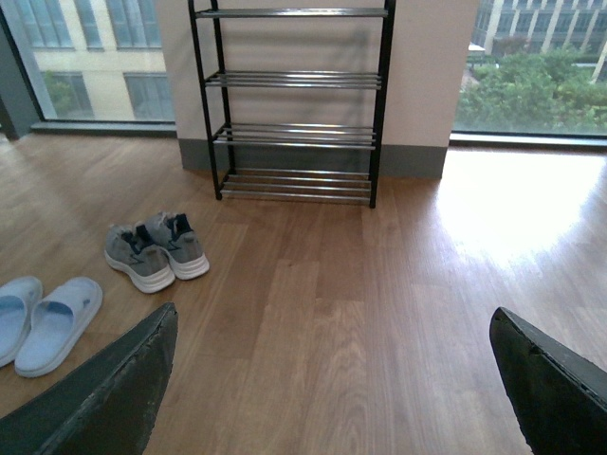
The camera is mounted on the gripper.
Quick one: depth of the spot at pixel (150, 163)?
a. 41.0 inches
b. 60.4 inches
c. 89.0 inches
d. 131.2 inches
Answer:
b.
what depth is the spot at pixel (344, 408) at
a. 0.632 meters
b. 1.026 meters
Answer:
a.
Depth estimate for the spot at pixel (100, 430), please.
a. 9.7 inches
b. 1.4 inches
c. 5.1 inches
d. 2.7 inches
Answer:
d.
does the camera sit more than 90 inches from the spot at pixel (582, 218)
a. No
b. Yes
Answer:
a.
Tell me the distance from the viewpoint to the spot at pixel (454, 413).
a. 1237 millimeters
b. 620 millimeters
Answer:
b.
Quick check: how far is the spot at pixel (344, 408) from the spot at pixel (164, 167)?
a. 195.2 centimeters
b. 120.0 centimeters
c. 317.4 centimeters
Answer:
b.
